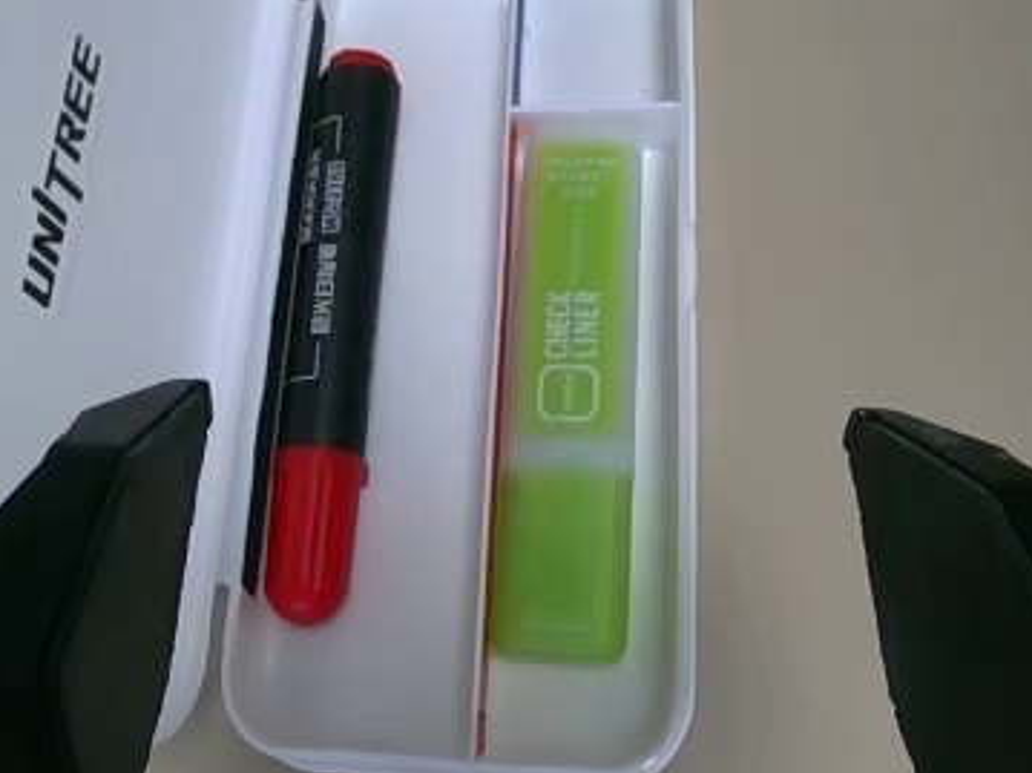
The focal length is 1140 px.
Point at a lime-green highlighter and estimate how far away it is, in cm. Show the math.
Pixel: (570, 360)
Endpoints: (557, 659), (576, 142)
Size in pixels = √((576 − 557)² + (659 − 142)²) = 517 px
Physical size ≈ 10.5 cm
Depth = focal length × physical size / size in pixels = 1140 × 10.5 / 517 = 23.2 cm
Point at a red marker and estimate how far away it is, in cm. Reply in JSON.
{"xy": [320, 472], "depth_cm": 21.8}
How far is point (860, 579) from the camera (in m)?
0.21
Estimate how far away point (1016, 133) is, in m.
0.24
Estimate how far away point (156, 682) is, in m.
0.10
